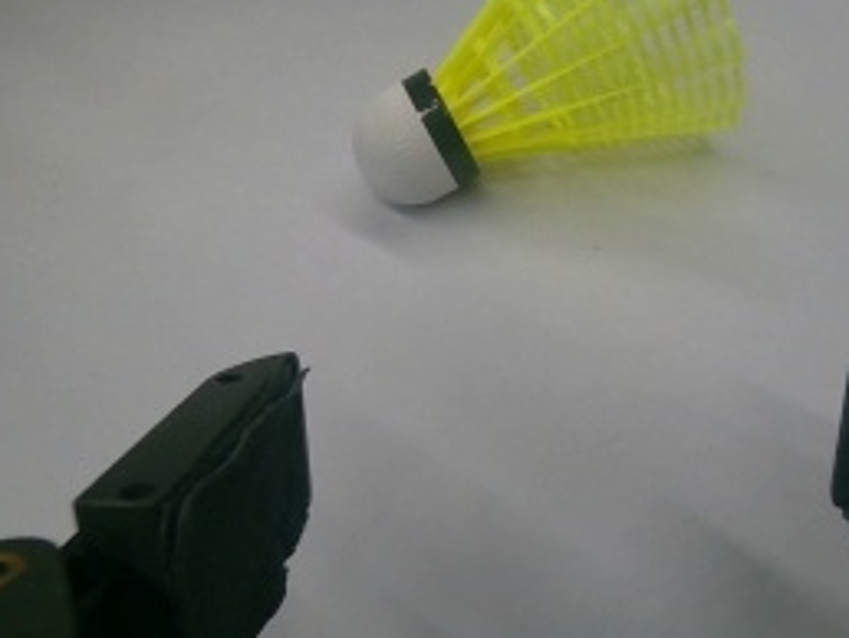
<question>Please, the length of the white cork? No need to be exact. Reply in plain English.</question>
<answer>I make the white cork about 24mm.</answer>
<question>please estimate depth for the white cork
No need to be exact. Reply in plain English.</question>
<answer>Roughly 155mm.</answer>
